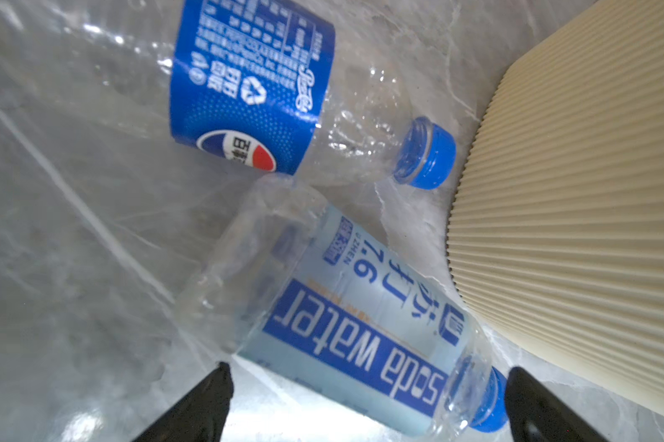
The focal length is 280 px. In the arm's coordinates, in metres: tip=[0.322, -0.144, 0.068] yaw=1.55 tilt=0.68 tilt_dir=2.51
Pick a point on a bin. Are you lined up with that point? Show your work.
Bin: pixel (618, 196)
Going straight down, the gripper lands at: (364, 389)
Offset right in the picture ≈ 0.080 m
Offset up in the picture ≈ 0.061 m
Picture right, in the arm's axes = (cos(yaw), sin(yaw)) = (cos(1.55), sin(1.55)) = (0.021, 1.000)
Picture up, in the arm's axes = (-sin(yaw), cos(yaw)) = (-1.000, 0.021)
Move = offset right × picture right + offset up × picture up = 0.080 × (0.021, 1.000) + 0.061 × (-1.000, 0.021) = (-0.059, 0.081) m
Target = tip + move = (0.322, -0.144) + (-0.059, 0.081) = (0.263, -0.063) m
Length of the move = √((-0.059)² + 0.081²) = 0.100 m
Lined up (within 0.02 m)? 0.100 ≥ 0.02, so no
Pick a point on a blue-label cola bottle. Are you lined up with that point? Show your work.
Blue-label cola bottle: pixel (253, 78)
Going straight down, the gripper lands at: (364, 389)
Offset right in the picture ≈ -0.037 m
Offset up in the picture ≈ 0.091 m
Picture right, in the arm's axes = (cos(yaw), sin(yaw)) = (cos(1.55), sin(1.55)) = (0.021, 1.000)
Picture up, in the arm's axes = (-sin(yaw), cos(yaw)) = (-1.000, 0.021)
Move = offset right × picture right + offset up × picture up = -0.037 × (0.021, 1.000) + 0.091 × (-1.000, 0.021) = (-0.092, -0.035) m
Target = tip + move = (0.322, -0.144) + (-0.092, -0.035) = (0.230, -0.179) m
Length of the move = √((-0.092)² + (-0.035)²) = 0.098 m
Lined up (within 0.02 m)? 0.098 ≥ 0.02, so no
